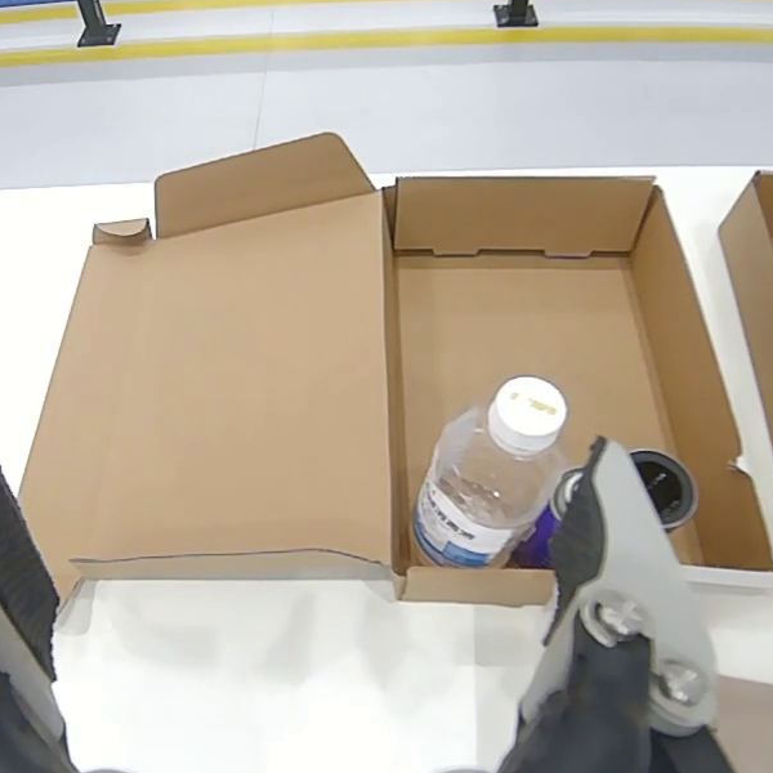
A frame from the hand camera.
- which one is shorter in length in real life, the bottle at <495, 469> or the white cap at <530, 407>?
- the white cap
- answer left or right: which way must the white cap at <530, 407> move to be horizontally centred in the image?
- left
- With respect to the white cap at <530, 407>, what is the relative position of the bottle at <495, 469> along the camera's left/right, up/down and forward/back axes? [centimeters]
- 0.7 centimeters to the left; 2.8 centimeters down; 2.5 centimeters forward
